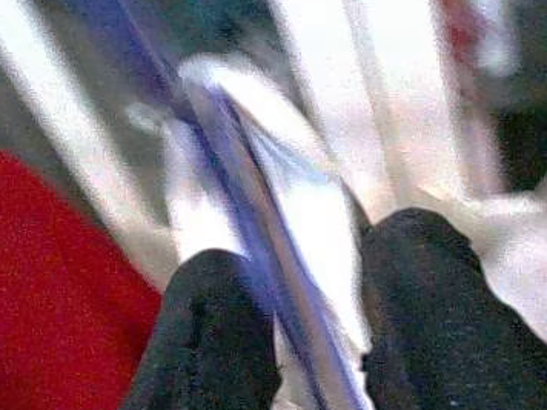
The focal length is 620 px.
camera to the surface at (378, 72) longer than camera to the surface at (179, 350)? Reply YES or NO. YES
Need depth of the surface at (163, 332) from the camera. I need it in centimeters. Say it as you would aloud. seven centimetres
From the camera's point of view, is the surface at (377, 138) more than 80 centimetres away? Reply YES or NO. NO
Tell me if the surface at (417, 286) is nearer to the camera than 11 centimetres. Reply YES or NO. YES
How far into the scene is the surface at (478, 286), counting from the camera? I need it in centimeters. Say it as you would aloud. seven centimetres
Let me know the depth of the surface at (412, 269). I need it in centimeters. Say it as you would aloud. eight centimetres
